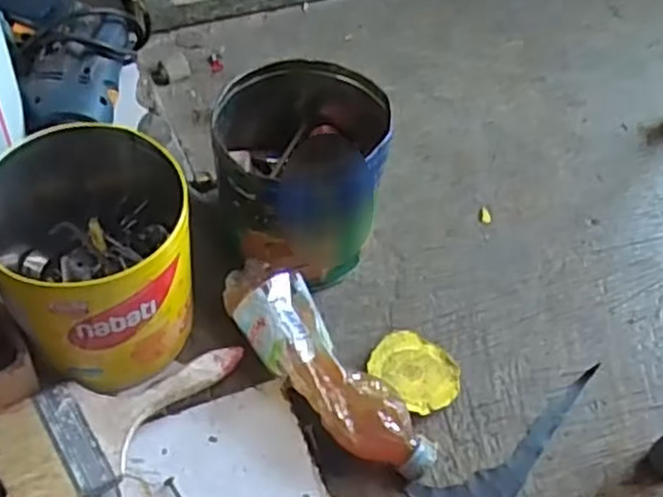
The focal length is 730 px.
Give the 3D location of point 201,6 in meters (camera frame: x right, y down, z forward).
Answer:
(-0.154, -0.288, 0.859)

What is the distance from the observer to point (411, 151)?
2.618 ft

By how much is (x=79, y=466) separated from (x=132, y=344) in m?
0.094

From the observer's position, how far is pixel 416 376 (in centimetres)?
63.8

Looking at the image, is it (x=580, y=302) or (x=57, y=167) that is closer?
(x=57, y=167)

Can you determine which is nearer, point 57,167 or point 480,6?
point 57,167

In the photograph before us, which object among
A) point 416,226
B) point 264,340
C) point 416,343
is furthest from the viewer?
point 416,226

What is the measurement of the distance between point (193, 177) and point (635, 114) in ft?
1.693

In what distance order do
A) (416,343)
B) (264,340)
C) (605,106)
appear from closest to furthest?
(264,340), (416,343), (605,106)

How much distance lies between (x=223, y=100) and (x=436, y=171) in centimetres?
27.0

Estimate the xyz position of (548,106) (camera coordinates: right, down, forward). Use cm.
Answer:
(25.1, -16.4, 85.1)

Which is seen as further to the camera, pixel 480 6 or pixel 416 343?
pixel 480 6

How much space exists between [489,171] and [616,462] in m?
0.320

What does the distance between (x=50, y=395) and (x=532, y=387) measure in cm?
40.4

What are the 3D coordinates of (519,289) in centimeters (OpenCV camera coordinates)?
(18.0, 3.9, 70.3)

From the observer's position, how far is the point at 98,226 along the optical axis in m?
0.613

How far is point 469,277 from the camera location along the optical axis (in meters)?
0.710

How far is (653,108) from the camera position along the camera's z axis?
868mm

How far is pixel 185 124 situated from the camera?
0.816 meters

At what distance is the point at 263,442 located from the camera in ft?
1.901

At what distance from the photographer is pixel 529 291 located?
702 millimetres

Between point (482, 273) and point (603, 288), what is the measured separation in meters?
0.116

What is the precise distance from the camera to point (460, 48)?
0.891 meters
